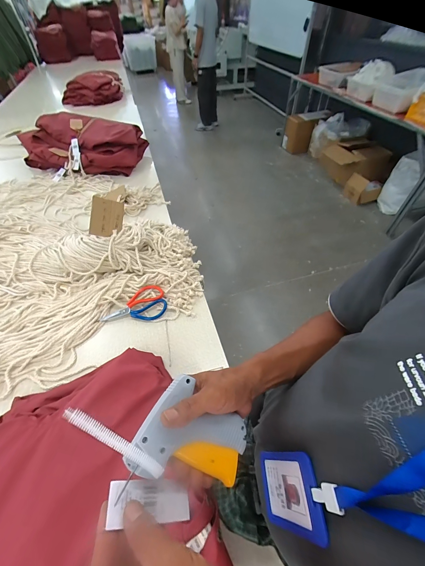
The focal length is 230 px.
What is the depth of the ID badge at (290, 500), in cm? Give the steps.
Edges: (301, 452), (320, 547)
True span ≈ 11.0 cm
Apparent span = √((320 - 301)² + (547 - 452)²) = 97 px
Depth = focal length · true span / apparent span = 230 · 11.0 / 97 = 26.1 cm
